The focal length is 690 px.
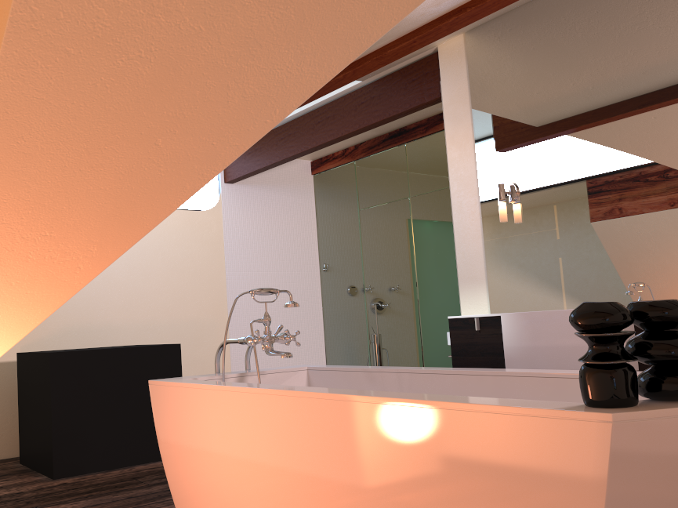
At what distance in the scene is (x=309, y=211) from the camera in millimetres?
7000

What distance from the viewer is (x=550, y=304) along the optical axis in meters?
3.62

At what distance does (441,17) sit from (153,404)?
199 cm

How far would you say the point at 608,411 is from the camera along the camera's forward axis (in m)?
1.29

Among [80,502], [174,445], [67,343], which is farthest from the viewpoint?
[67,343]

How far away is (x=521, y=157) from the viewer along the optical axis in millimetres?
3798

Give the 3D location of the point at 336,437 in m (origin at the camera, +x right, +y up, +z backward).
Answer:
(-0.01, -0.50, -1.89)

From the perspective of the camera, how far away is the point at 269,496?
218 cm

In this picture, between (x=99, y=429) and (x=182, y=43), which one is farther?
(x=99, y=429)

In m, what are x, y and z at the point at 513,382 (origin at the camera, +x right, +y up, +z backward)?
(0.57, -0.42, -2.28)

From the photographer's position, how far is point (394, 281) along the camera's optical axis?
20.0 feet

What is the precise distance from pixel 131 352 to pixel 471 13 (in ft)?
9.93

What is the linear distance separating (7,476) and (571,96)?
4.05m

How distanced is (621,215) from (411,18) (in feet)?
4.94

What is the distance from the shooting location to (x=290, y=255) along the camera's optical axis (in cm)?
678

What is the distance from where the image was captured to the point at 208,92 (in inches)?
57.1

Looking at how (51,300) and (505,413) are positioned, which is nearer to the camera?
(505,413)

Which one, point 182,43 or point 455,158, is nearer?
point 182,43

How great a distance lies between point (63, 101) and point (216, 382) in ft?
4.63

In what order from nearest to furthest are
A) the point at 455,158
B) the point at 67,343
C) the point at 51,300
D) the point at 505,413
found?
1. the point at 505,413
2. the point at 51,300
3. the point at 455,158
4. the point at 67,343

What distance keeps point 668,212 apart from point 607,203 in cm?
30

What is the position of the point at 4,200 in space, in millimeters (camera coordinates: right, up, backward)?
(-716, 115, -1482)

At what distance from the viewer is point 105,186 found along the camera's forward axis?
5.12 ft
